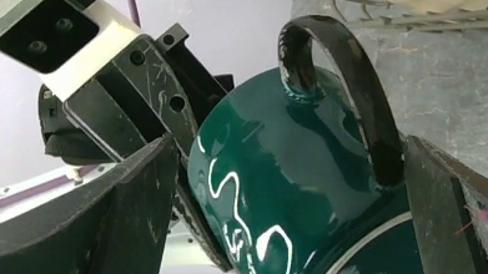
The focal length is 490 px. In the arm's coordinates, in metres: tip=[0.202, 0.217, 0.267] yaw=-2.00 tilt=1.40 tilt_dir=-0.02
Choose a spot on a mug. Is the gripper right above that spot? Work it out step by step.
Mug: pixel (297, 158)
Spot straight below the gripper: (364, 150)
Error right in the picture ≈ -0.017 m
Error up in the picture ≈ -0.001 m
Picture right, in the arm's axes = (cos(yaw), sin(yaw)) = (cos(-2.00), sin(-2.00)) = (-0.416, -0.909)
Picture up, in the arm's axes = (-sin(yaw), cos(yaw)) = (0.909, -0.416)
Move = error right × picture right + error up × picture up = -0.017 × (-0.416, -0.909) + (-0.001) × (0.909, -0.416) = (0.006, 0.016) m
Target = tip + move = (0.202, 0.217) + (0.006, 0.016) = (0.208, 0.233) m
Distance to move = √(0.006² + 0.016²) = 0.017 m
Lined up (within 0.02 m)? 0.017 < 0.02, so yes
